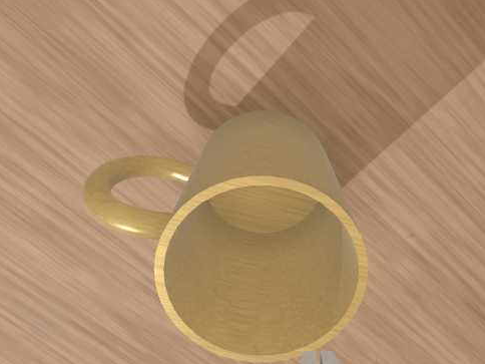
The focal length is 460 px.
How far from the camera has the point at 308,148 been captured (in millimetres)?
186

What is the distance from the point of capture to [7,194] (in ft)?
0.84

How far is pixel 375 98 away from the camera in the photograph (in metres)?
0.23

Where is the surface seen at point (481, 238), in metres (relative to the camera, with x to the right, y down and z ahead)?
(0.134, 0.032, 0.250)

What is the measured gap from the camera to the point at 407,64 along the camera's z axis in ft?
0.73

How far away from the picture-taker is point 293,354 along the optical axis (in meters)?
0.16

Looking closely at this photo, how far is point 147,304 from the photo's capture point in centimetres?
27.4

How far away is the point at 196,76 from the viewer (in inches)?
9.02

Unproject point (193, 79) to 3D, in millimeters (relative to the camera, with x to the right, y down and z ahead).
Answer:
(-23, -50, 230)

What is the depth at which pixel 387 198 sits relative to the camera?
0.24 metres

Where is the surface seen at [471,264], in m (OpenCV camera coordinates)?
(0.132, 0.047, 0.256)

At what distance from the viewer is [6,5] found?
0.732 ft
